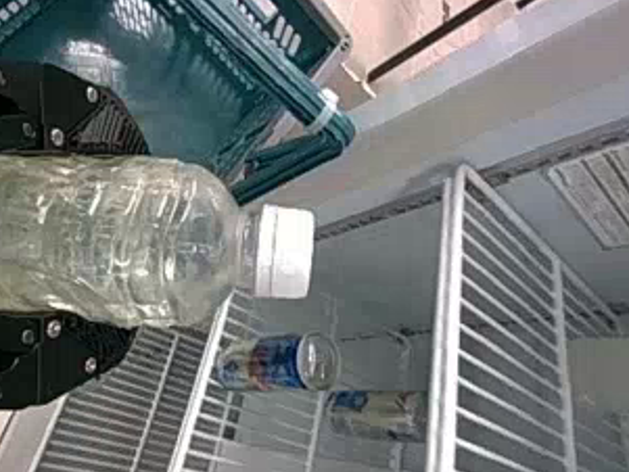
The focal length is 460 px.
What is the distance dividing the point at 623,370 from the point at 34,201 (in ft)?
1.347

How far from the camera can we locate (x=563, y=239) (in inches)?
16.20

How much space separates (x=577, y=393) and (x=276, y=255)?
34.5cm

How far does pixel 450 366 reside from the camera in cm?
26.5

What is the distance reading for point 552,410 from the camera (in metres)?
0.355

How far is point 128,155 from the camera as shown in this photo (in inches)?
6.04

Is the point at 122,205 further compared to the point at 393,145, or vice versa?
the point at 393,145

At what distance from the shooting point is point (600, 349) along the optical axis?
0.377 m

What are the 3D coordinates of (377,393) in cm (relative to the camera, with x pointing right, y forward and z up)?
(7.1, 52.4, -18.0)

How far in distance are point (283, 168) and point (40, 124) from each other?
118mm

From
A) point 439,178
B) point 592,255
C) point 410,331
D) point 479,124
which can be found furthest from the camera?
point 410,331

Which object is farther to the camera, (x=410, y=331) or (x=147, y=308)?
(x=410, y=331)

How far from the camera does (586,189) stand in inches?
13.80

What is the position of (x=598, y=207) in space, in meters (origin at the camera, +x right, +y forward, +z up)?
(0.224, 0.367, 0.023)

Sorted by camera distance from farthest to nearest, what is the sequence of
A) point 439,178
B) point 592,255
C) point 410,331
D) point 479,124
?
point 410,331 → point 592,255 → point 439,178 → point 479,124

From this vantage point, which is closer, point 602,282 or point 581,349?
point 581,349

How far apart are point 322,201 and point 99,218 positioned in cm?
30.8

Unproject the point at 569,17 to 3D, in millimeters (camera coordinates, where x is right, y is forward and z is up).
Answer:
(136, 245, 117)

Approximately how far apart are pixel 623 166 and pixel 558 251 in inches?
4.90

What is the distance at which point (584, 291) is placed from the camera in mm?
463

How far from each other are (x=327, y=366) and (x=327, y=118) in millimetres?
265

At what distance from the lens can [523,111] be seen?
297 mm

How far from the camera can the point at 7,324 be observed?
11.3 cm
